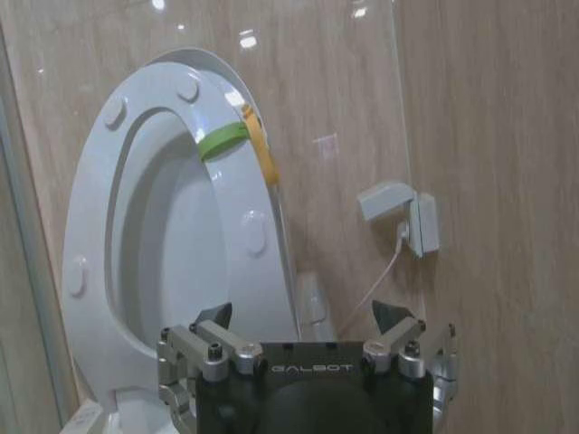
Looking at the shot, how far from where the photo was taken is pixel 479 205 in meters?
0.469

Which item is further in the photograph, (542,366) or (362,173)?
(362,173)

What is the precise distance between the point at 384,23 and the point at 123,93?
2.135 ft

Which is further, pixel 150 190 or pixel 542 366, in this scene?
pixel 150 190

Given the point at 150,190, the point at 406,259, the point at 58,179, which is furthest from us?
the point at 58,179

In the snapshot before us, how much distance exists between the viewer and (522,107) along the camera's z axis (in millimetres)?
349

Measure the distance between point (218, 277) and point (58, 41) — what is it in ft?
2.545

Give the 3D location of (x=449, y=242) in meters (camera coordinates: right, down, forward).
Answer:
(0.328, 0.037, 0.603)

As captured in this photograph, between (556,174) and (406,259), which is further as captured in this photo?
(406,259)

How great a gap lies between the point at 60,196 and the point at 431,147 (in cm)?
102.6

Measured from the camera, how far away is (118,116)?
47.9cm

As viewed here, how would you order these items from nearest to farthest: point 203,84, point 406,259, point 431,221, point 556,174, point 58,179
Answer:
1. point 556,174
2. point 203,84
3. point 431,221
4. point 406,259
5. point 58,179

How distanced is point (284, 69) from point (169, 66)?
0.399 metres

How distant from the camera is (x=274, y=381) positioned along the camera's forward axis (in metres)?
0.137

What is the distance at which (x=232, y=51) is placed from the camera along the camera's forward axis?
82.0cm

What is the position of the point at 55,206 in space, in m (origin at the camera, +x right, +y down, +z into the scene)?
(-0.704, -0.027, 0.884)

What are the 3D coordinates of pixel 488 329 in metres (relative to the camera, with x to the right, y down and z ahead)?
(0.335, 0.140, 0.490)

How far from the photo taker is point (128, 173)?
1.654 ft

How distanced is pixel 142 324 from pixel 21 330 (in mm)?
611

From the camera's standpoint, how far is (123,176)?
1.636 feet

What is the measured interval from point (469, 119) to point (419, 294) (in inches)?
16.54

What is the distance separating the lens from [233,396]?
0.133m

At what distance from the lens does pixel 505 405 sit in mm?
466
